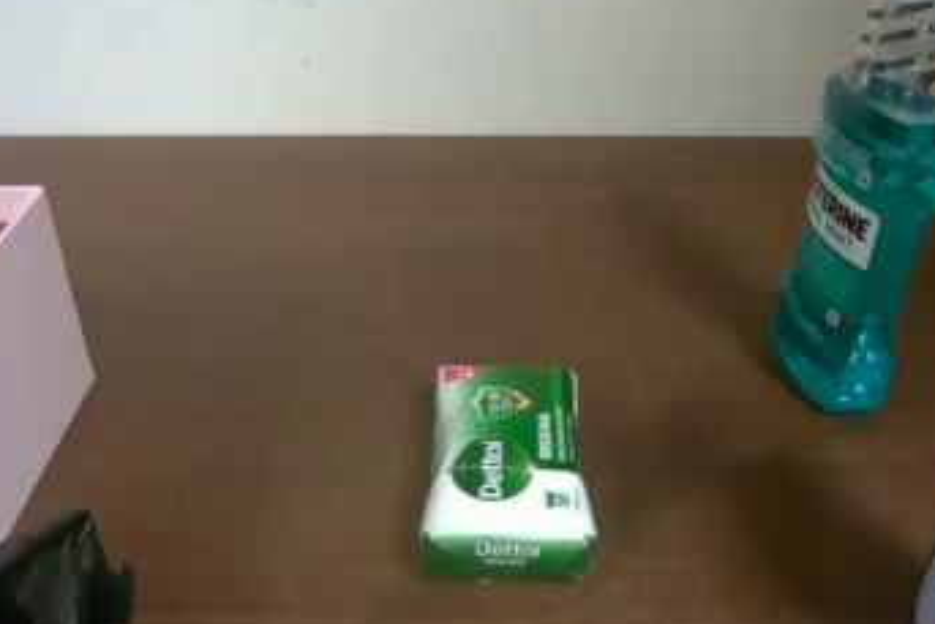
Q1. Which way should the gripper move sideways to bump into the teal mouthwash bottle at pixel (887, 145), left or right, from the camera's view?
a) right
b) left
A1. a) right

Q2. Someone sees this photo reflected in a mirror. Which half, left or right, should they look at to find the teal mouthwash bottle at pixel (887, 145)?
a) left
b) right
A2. a) left

